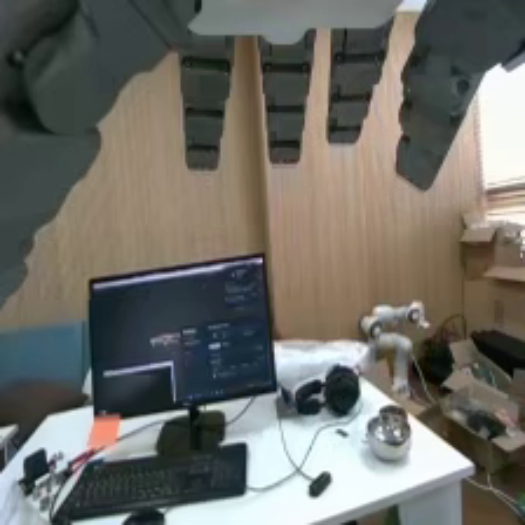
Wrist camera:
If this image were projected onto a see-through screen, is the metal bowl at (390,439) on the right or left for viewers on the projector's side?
right
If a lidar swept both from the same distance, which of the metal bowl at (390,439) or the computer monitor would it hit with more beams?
the computer monitor
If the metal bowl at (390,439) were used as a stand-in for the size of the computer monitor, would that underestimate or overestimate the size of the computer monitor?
underestimate
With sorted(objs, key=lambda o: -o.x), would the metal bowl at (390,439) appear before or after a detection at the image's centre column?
before
